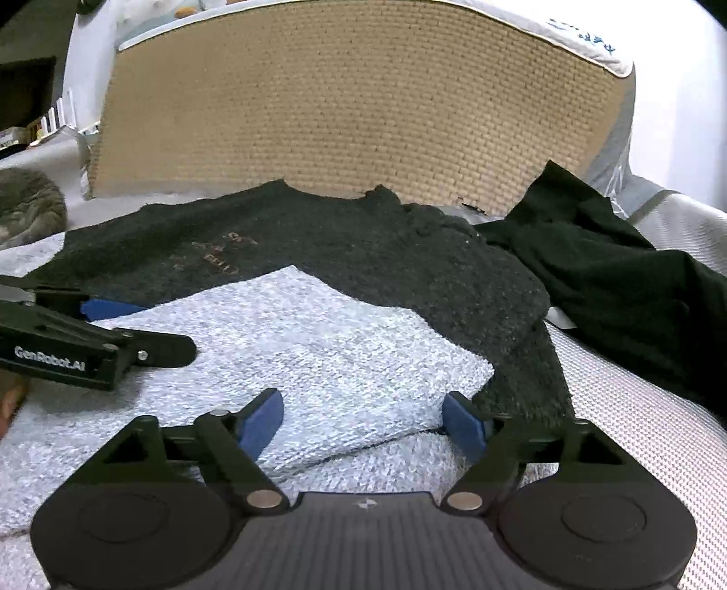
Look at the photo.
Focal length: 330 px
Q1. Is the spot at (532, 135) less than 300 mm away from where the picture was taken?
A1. no

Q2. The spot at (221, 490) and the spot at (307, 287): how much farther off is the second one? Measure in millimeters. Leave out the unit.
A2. 196

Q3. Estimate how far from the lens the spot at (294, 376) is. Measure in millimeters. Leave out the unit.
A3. 156

